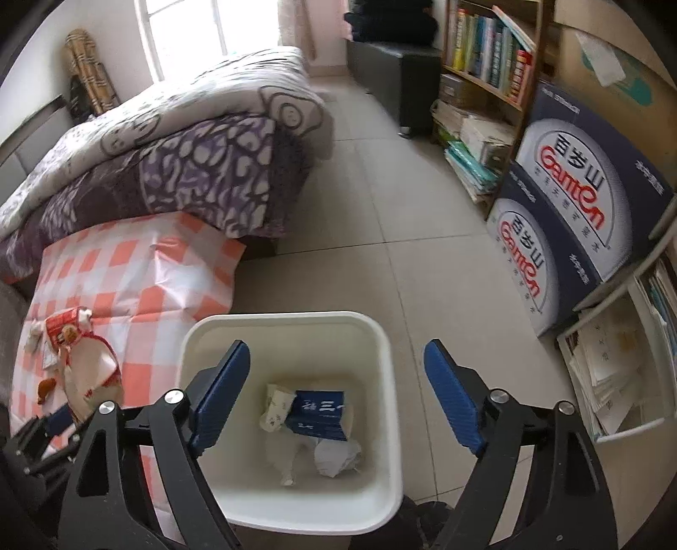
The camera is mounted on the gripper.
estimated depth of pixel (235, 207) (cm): 41
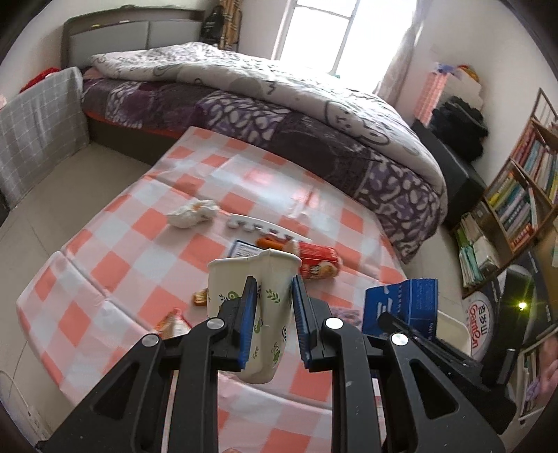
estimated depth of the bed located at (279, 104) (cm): 58
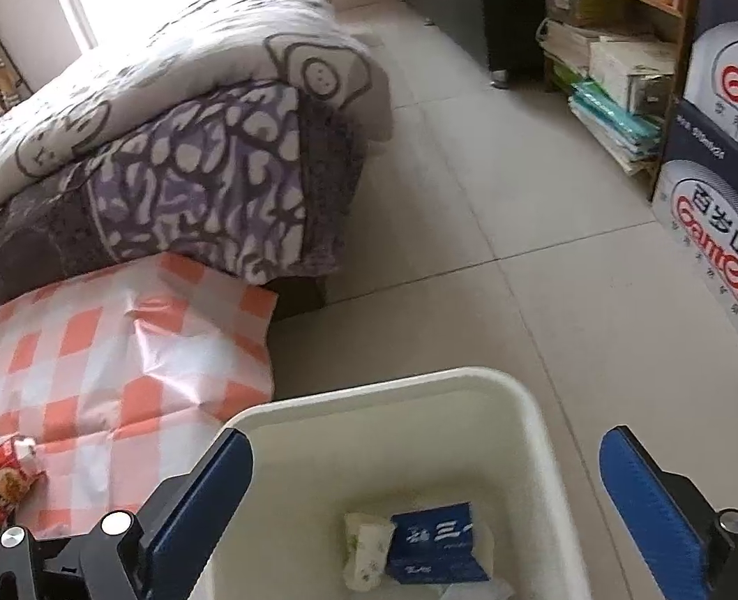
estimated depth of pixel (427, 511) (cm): 38
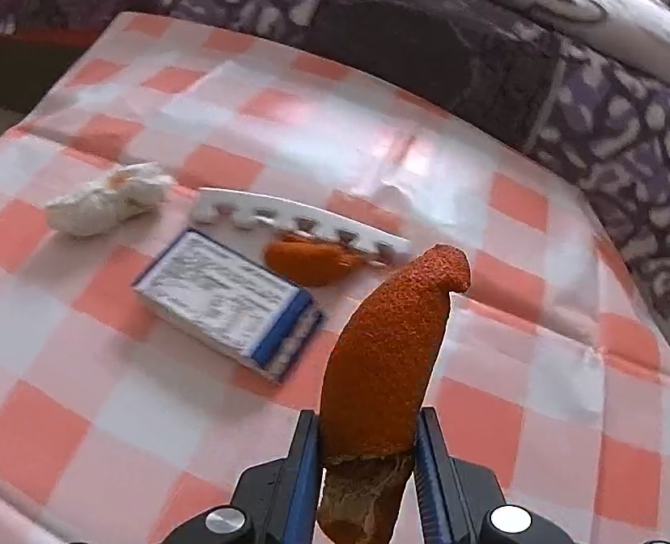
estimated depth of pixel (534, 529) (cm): 7
